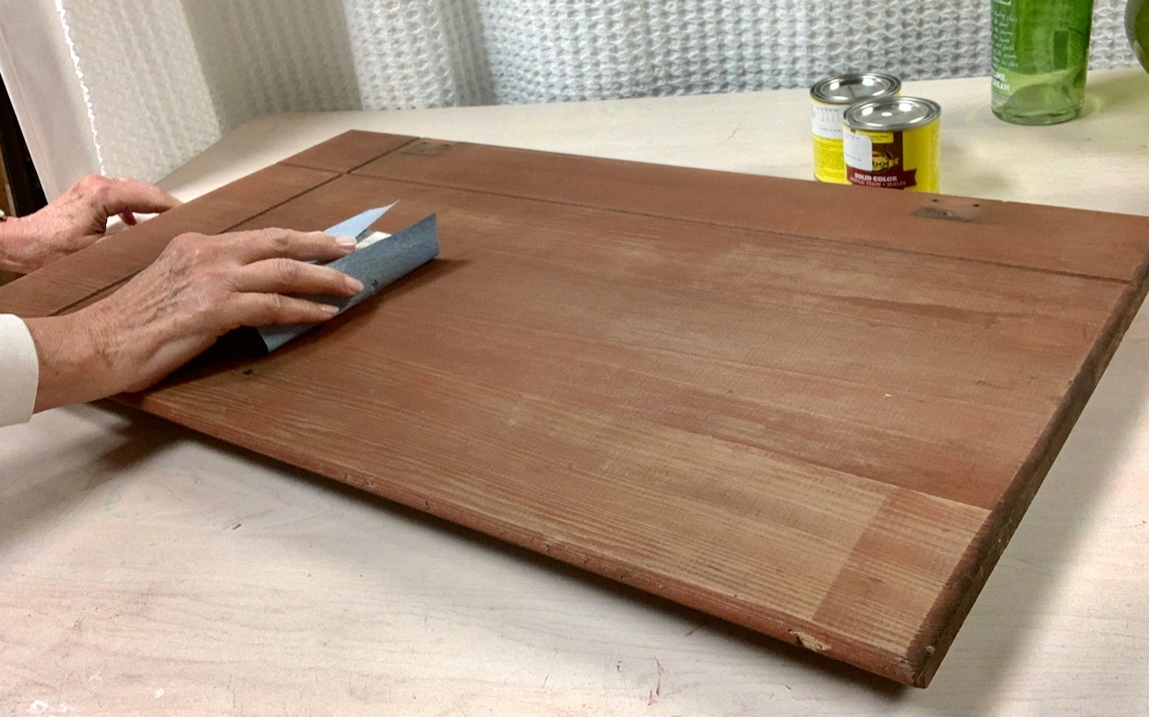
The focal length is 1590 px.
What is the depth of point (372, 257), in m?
1.02
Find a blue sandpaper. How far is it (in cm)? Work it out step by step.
Pixel: (369, 265)
Edges: (263, 343), (434, 218)
Apparent size = √((434 - 263)² + (343 - 218)²) = 212 px
True size ≈ 13.6 cm
Depth = focal length · true size / apparent size = 1590 · 13.6 / 212 = 102.0 cm
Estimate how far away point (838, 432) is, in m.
0.83
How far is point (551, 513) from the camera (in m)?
0.81
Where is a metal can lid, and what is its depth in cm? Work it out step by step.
Pixel: (891, 114)
Edges: (842, 118), (940, 109)
Apparent size = √((940 - 842)² + (118 - 109)²) = 98 px
True size ≈ 6.6 cm
Depth = focal length · true size / apparent size = 1590 · 6.6 / 98 = 107.1 cm
